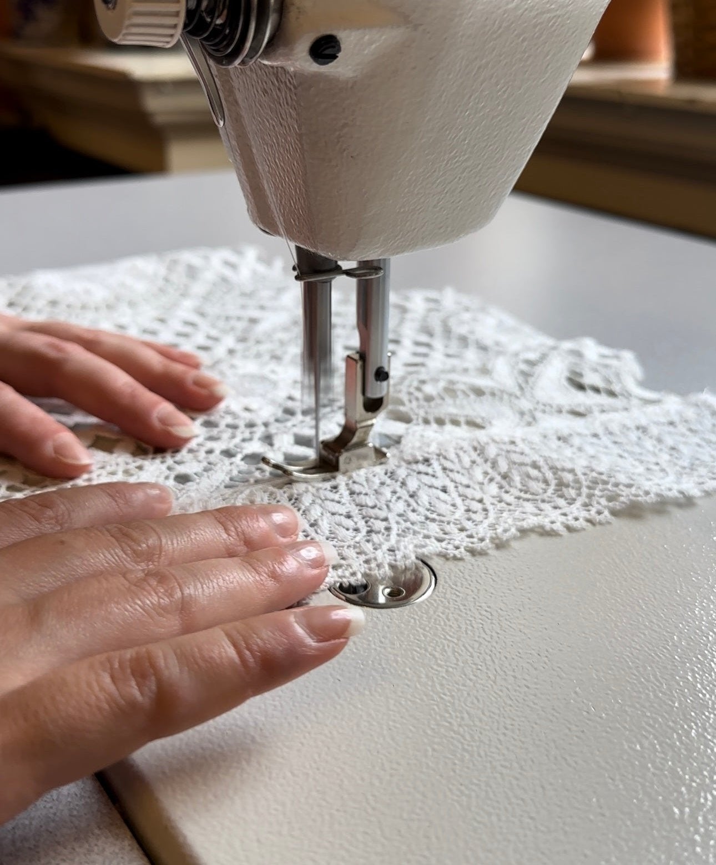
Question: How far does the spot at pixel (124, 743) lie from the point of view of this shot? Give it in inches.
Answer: About 10.1 inches.

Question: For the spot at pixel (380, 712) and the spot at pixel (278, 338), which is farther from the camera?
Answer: That would be the spot at pixel (278, 338).

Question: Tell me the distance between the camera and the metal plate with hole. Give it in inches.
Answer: It's about 12.4 inches away.

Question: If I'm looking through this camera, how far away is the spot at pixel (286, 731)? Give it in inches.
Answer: That's 10.7 inches.

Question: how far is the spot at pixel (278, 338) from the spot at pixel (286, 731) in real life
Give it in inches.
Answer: It comes to 8.0 inches.

